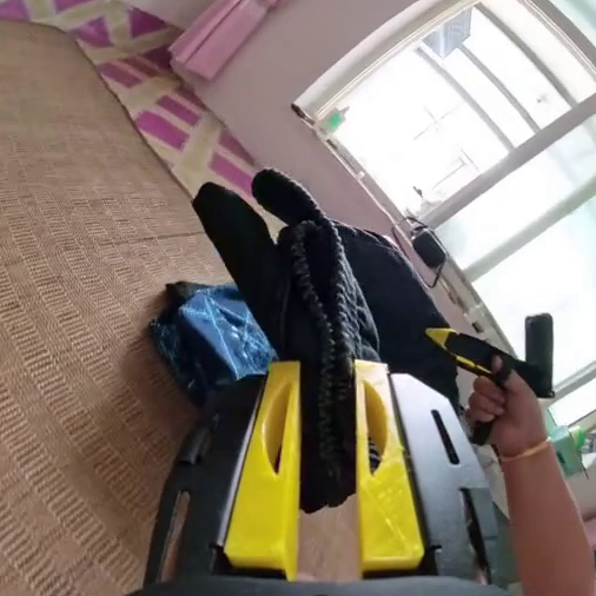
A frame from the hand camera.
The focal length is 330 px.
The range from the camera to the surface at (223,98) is 1.371 m.
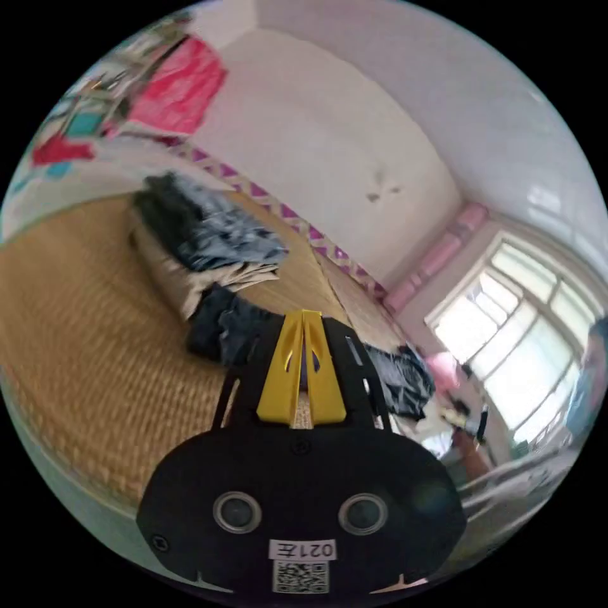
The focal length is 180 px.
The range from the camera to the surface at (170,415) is 0.145 m.
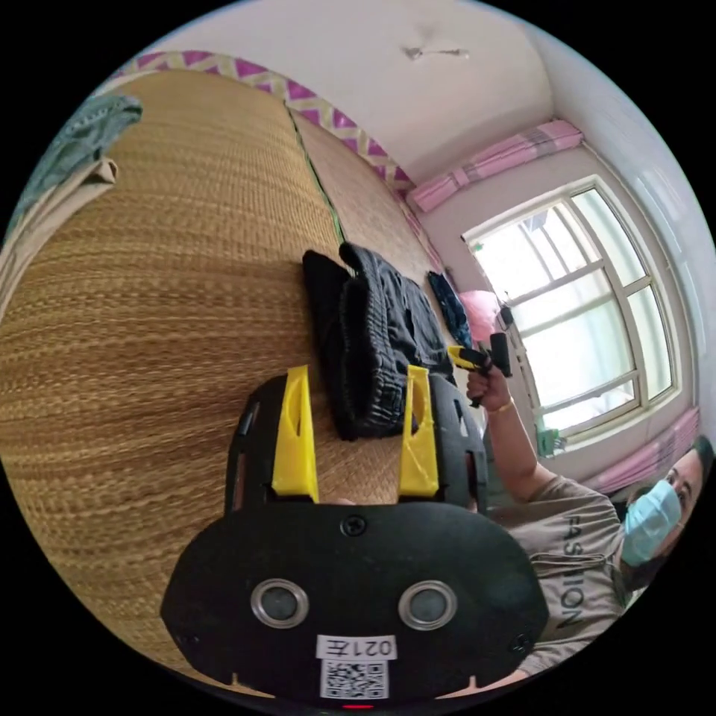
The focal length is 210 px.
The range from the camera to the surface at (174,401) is 0.102 m.
